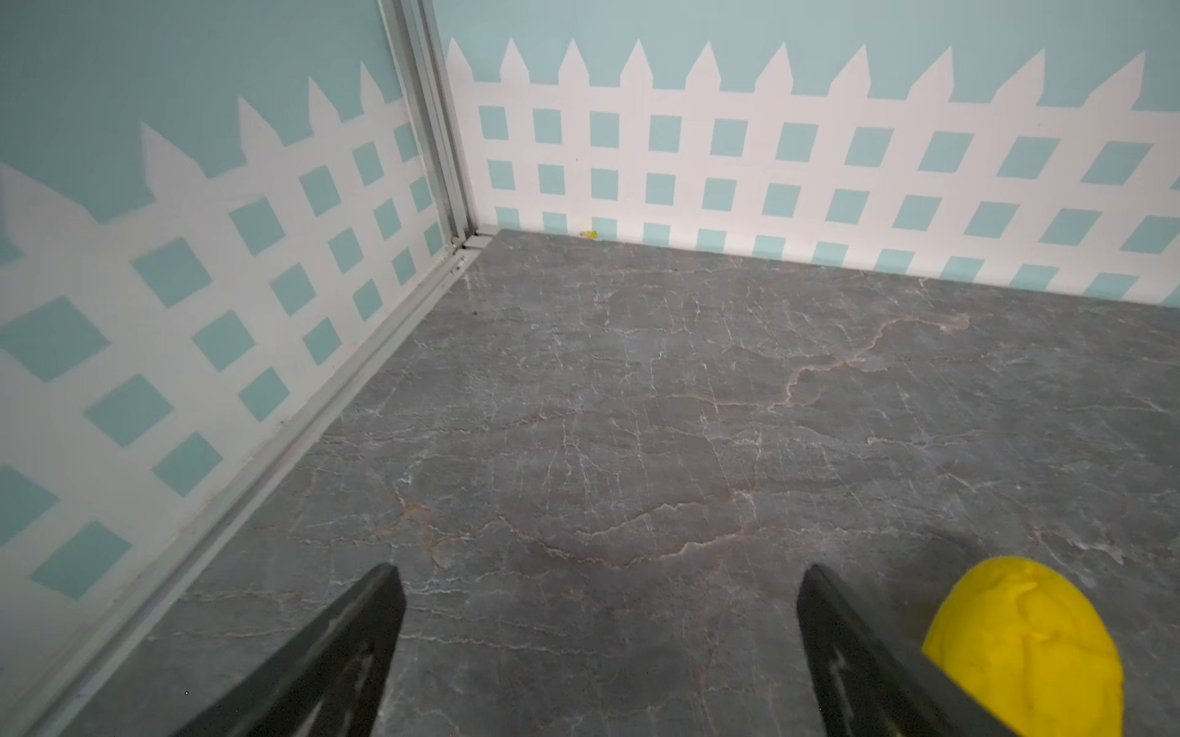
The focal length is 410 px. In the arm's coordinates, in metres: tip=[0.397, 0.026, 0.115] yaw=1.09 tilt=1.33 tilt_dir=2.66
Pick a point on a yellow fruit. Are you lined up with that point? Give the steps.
Yellow fruit: at (1021, 643)
Where the gripper would land if lowered vertically: (592, 713)
Offset right in the picture ≈ 0.151 m
Offset up in the picture ≈ 0.008 m
Picture right, in the arm's axes = (cos(yaw), sin(yaw)) = (cos(1.09), sin(1.09)) = (0.462, 0.887)
Picture up, in the arm's axes = (-sin(yaw), cos(yaw)) = (-0.887, 0.462)
Move = offset right × picture right + offset up × picture up = 0.151 × (0.462, 0.887) + 0.008 × (-0.887, 0.462) = (0.063, 0.138) m
Goal = tip + move = (0.397, 0.026) + (0.063, 0.138) = (0.460, 0.164) m
Distance to move = √(0.063² + 0.138²) = 0.152 m
Lined up (within 0.02 m)? 0.152 ≥ 0.02, so no
